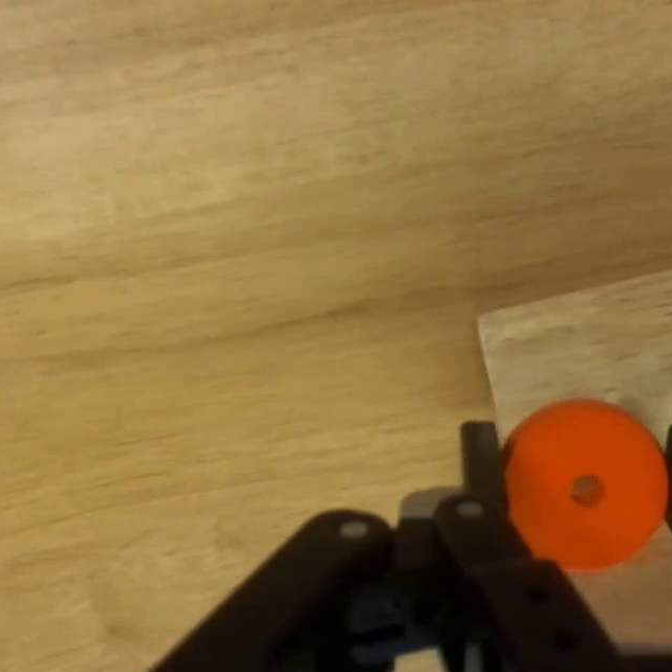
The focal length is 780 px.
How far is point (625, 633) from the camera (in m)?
0.201
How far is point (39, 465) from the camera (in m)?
0.196
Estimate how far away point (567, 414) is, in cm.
16.3
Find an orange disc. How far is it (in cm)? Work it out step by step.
Location: (586, 478)
Edge pixels: (574, 400), (599, 568)
Size in pixels = √((599 - 574)² + (568 - 400)²) = 170 px
Real size ≈ 3.5 cm
Depth = focal length · real size / size in pixels = 780 · 3.5 / 170 = 16.1 cm
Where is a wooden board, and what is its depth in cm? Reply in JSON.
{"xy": [661, 342], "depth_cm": 18.0}
